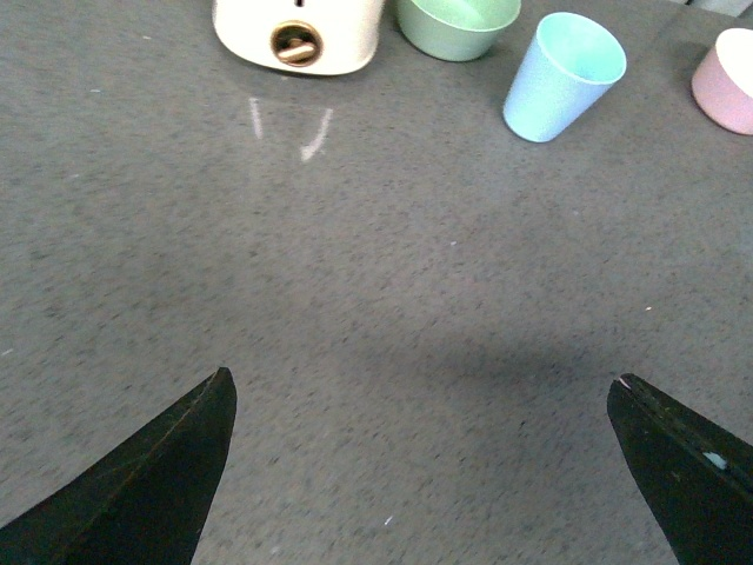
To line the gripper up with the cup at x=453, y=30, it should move 0.06 metres right and 0.06 metres up.
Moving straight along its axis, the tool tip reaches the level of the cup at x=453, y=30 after 0.38 metres.
